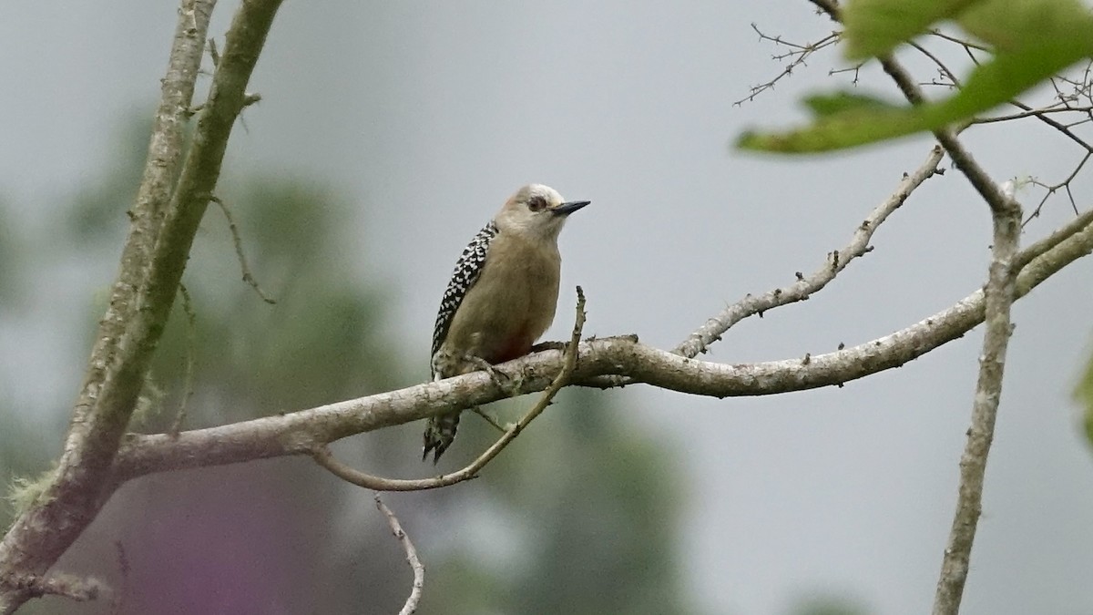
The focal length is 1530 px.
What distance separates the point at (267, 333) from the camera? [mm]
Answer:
680 mm
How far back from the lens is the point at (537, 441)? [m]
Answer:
0.762 m
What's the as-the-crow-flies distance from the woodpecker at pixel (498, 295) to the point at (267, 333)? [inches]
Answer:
6.0 in
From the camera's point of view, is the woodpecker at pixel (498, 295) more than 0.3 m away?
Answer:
Yes
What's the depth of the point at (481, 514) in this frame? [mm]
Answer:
735 mm
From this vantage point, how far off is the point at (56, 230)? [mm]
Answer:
703 mm
